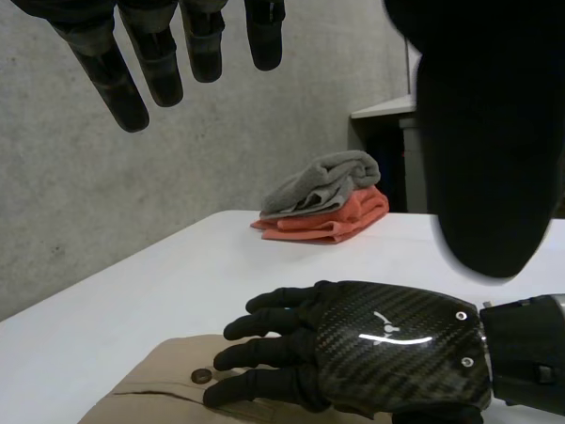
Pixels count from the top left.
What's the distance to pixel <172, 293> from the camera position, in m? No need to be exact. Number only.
0.58
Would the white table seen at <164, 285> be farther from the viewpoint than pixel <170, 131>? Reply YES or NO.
NO.
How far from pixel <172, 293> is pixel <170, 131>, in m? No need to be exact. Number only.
0.45
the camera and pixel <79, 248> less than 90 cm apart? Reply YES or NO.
YES.
